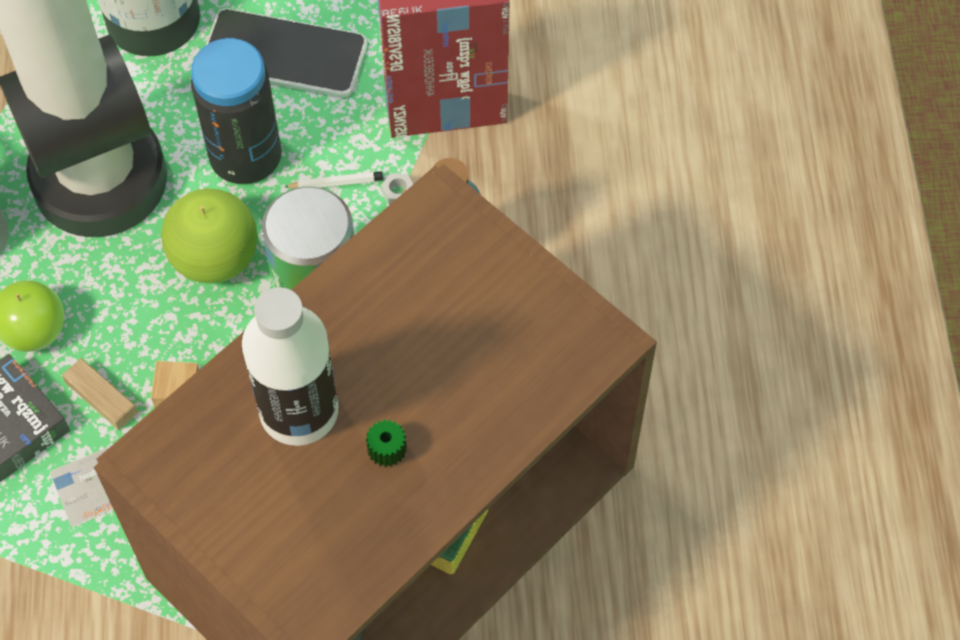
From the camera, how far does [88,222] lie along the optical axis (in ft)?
5.299

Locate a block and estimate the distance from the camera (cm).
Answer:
(100, 394), 155.3 cm

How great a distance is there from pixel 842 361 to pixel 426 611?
41.3 cm

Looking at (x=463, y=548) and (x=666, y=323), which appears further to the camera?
(x=666, y=323)

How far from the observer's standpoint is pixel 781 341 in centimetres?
159.6

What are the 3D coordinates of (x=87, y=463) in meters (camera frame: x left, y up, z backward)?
(0.322, -0.118, -1.544)

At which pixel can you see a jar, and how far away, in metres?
(236, 111), 1.560 metres

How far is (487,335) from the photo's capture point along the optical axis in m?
1.342

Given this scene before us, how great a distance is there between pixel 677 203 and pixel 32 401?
0.578 metres

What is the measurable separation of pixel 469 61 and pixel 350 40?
0.172 m

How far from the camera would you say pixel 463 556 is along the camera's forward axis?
1496 mm

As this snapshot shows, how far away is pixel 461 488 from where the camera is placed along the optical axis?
128.8cm

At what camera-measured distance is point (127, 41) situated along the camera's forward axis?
5.628ft

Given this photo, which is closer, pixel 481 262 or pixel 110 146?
pixel 481 262

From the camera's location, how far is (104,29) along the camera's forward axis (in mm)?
1745

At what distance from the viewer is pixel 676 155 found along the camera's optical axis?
1681 mm

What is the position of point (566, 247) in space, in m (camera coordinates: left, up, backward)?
(-0.075, 0.063, -1.638)

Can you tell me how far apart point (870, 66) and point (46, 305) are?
30.21 inches

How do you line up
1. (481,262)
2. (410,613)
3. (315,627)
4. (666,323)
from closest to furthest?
(315,627), (481,262), (410,613), (666,323)
